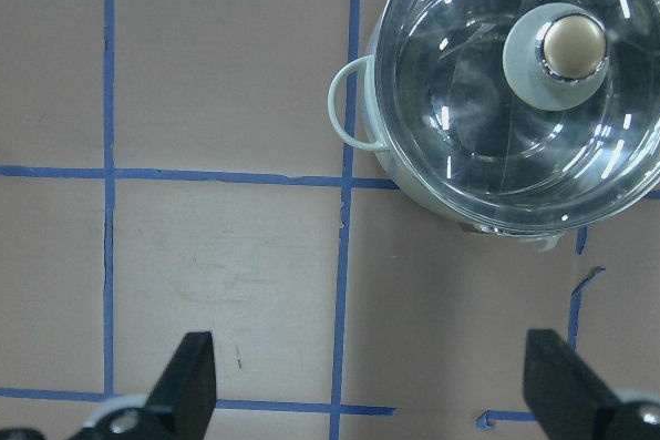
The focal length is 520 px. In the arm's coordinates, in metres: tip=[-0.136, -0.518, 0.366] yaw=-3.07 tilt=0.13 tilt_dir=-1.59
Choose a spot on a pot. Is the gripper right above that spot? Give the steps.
Pot: pixel (517, 73)
Where the gripper would land: (347, 231)
Error right in the image: about 0.110 m
Error up in the image: about 0.118 m
Image right, in the arm's axes = (cos(yaw), sin(yaw)) = (cos(-3.07), sin(-3.07)) = (-0.997, -0.072)
Image up, in the arm's axes = (-sin(yaw), cos(yaw)) = (0.072, -0.997)
Move = error right * image right + error up * image up = 0.110 * (-0.997, -0.072) + 0.118 * (0.072, -0.997) = (-0.101, -0.126) m
Target = tip + move = (-0.136, -0.518) + (-0.101, -0.126) = (-0.237, -0.644) m
Length of the move = sqrt((-0.101)^2 + (-0.126)^2) = 0.161 m
Lined up (within 0.02 m)? 0.161 >= 0.02, so no
